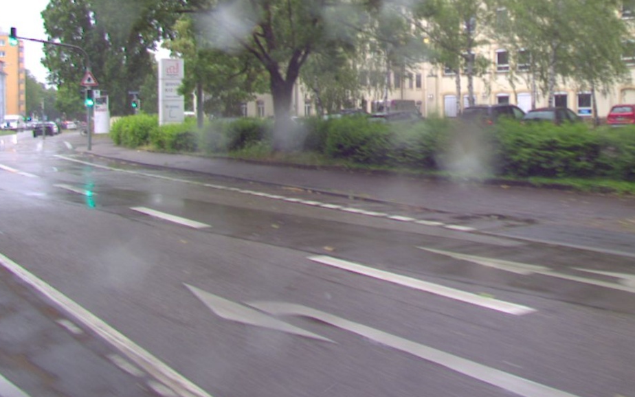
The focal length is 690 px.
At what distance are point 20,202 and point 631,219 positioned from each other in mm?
11841

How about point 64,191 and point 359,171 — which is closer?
point 64,191

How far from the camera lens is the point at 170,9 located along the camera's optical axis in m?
20.3

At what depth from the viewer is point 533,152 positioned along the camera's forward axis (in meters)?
14.6

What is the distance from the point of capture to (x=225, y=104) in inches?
1854

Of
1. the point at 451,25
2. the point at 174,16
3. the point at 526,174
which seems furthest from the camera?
the point at 451,25

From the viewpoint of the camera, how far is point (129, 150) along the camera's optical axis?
3621cm

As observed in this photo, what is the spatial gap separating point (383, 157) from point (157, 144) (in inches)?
634

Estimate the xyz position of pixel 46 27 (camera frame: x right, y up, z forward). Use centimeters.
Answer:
(-2723, 1710, 7223)

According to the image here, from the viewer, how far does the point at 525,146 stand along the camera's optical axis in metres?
14.9

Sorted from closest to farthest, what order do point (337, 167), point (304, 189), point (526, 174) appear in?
point (526, 174) < point (304, 189) < point (337, 167)

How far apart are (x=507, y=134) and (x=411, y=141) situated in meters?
2.89

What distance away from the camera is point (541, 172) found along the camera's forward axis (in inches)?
581

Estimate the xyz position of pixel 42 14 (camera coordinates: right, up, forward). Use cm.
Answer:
(-2800, 1851, 7308)

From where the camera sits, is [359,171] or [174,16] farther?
[174,16]

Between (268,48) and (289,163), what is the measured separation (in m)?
4.00

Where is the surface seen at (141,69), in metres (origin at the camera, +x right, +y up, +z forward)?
(-18.66, 13.58, 75.66)

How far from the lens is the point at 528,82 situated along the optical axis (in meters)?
48.3

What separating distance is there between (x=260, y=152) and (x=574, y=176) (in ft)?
40.0

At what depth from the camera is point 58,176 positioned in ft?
73.0

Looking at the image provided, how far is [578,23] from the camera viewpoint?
25783 mm

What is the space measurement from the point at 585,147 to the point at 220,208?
24.4ft

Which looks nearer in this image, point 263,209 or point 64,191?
point 263,209
